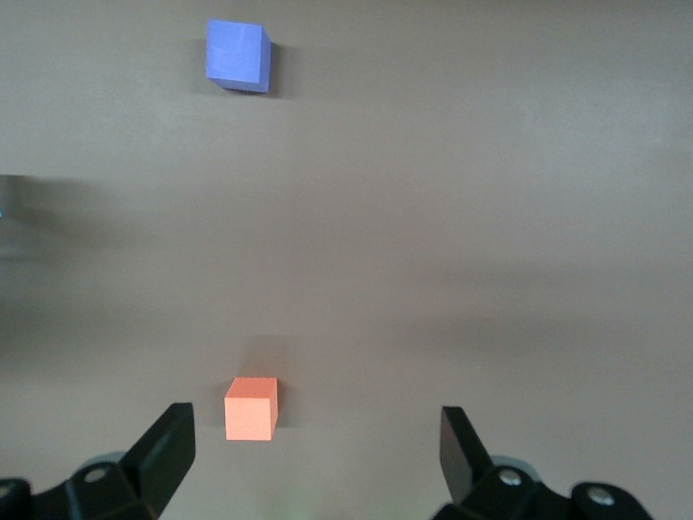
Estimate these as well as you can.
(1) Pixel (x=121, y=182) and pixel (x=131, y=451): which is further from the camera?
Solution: Pixel (x=121, y=182).
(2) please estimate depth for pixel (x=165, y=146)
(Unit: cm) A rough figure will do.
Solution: About 54 cm.
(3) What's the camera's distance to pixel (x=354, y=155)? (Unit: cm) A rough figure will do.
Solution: About 54 cm.
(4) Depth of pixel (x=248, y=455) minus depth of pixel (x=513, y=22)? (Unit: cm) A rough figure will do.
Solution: About 12 cm.
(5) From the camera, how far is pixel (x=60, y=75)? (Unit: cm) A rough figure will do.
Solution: About 52 cm.
